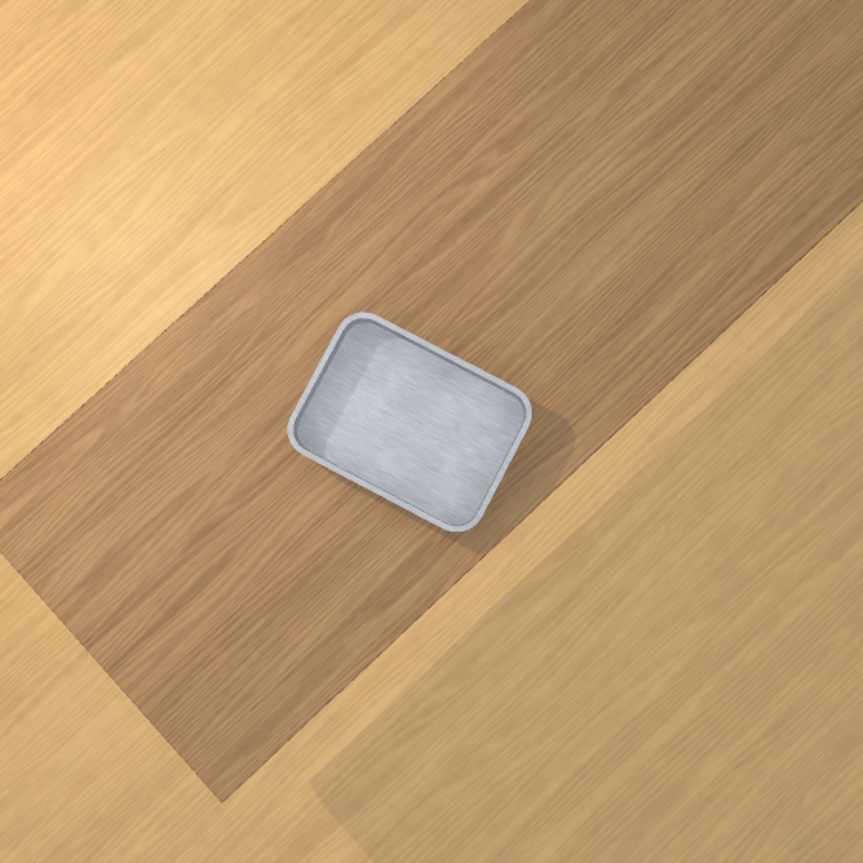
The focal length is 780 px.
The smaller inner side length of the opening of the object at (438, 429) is 194 mm.
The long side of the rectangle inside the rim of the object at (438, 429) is 269 mm.
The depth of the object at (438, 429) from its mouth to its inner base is 31 mm.
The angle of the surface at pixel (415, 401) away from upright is 90 deg.
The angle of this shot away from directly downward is 4 deg.
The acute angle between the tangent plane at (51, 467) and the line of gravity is 90 deg.
